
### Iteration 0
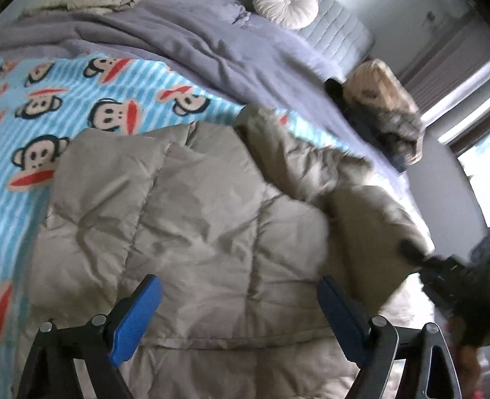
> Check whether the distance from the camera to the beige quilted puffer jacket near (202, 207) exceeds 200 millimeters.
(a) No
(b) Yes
(a)
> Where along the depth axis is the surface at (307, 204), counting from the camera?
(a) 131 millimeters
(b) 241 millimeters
(b)

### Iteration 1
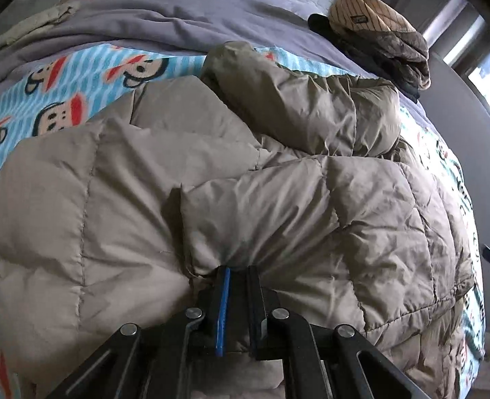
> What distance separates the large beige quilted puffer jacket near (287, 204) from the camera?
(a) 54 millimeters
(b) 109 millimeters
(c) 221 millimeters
(b)
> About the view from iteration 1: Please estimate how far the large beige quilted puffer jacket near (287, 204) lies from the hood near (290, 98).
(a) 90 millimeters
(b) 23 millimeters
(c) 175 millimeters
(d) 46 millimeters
(a)

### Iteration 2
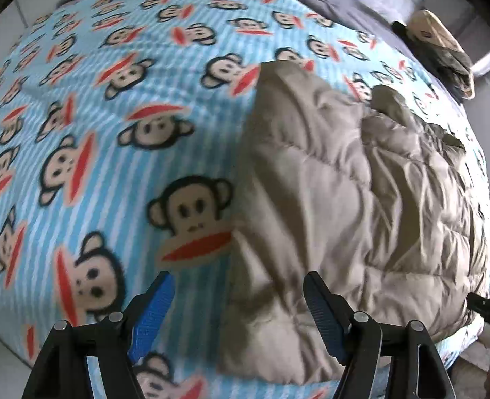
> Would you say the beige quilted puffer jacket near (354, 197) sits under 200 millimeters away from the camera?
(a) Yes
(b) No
(a)
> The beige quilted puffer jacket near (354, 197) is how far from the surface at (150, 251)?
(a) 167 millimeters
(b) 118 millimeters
(a)
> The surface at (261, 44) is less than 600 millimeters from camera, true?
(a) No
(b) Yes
(b)

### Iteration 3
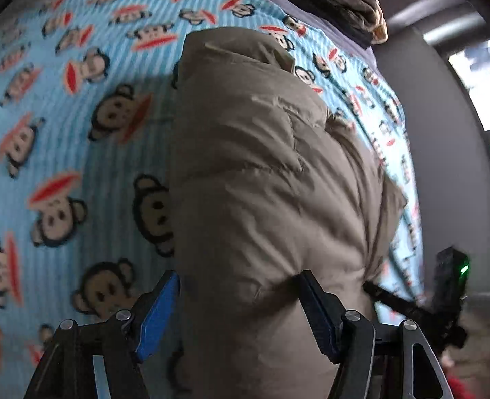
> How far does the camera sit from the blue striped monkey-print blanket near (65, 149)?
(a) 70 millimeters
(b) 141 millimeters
(b)

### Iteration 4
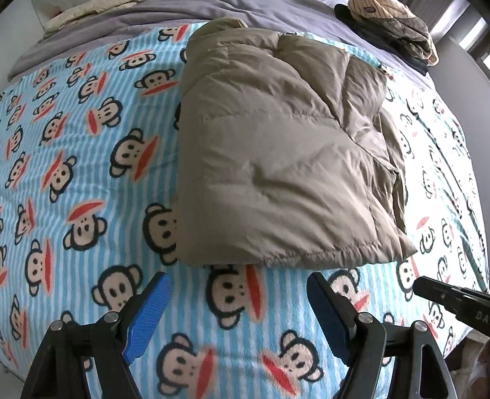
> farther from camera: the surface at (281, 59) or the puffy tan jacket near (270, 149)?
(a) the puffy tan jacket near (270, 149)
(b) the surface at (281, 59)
(b)
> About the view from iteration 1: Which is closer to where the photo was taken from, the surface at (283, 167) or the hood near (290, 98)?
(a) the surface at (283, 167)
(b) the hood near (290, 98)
(a)
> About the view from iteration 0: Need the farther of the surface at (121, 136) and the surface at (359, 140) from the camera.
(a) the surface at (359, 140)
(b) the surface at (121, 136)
(a)
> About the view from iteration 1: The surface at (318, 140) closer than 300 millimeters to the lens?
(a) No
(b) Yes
(b)
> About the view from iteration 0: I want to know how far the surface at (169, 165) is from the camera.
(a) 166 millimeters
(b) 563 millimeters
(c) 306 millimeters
(a)
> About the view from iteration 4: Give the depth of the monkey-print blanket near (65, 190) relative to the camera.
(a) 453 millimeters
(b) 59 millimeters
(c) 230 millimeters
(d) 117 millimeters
(c)
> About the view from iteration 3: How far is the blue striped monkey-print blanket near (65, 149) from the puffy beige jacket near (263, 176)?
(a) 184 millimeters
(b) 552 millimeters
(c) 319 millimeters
(a)
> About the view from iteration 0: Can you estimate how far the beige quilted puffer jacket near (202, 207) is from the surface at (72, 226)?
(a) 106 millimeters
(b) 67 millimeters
(a)
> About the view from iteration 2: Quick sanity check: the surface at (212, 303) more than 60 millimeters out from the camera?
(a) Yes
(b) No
(a)
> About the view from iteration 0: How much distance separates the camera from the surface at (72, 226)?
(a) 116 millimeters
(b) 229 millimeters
(a)
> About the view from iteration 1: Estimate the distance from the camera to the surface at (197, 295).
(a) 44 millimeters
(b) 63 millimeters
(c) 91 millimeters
(c)
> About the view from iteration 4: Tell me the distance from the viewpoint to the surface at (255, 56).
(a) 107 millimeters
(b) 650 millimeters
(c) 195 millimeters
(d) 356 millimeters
(c)
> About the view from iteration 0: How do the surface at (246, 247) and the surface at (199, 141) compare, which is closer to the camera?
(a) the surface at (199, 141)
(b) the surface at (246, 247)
(b)
